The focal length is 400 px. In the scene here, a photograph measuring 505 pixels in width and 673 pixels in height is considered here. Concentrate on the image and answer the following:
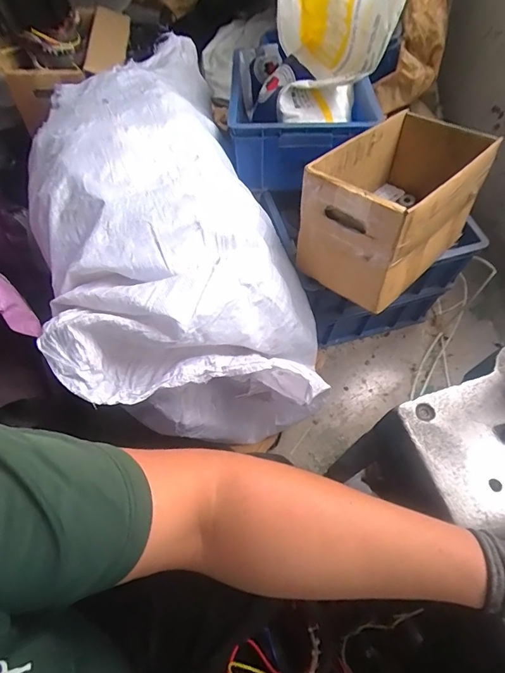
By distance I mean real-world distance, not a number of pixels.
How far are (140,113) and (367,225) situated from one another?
0.424 meters

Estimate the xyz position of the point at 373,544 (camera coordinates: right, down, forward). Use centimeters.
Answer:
(9.7, 16.8, 32.6)

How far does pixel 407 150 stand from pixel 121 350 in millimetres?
672

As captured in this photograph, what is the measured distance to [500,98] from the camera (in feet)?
3.477

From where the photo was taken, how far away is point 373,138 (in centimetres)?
72.3

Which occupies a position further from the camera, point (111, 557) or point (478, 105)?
point (478, 105)

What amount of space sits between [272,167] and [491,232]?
2.401 feet

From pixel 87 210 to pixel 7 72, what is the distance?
22.77 inches

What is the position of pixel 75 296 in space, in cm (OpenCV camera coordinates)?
(-25.2, -5.7, 57.6)

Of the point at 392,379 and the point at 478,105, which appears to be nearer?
the point at 392,379

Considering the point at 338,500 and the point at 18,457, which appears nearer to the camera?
the point at 18,457

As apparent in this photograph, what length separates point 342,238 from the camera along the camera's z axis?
65.3 cm

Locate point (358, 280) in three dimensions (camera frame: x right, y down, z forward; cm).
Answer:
(17.8, -9.4, 67.9)

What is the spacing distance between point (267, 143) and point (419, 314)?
1.844 ft

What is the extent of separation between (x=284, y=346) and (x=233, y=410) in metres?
0.143

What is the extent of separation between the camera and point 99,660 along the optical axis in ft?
1.075

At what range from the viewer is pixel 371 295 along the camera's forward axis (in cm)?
67.7

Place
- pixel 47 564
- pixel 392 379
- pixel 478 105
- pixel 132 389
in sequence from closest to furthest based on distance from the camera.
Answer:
pixel 47 564
pixel 132 389
pixel 392 379
pixel 478 105

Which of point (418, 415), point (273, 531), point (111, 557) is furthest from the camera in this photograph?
point (418, 415)

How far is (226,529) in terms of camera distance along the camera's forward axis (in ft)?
1.036

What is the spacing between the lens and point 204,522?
0.313 metres

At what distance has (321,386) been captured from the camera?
0.596m

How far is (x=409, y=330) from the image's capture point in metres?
1.041
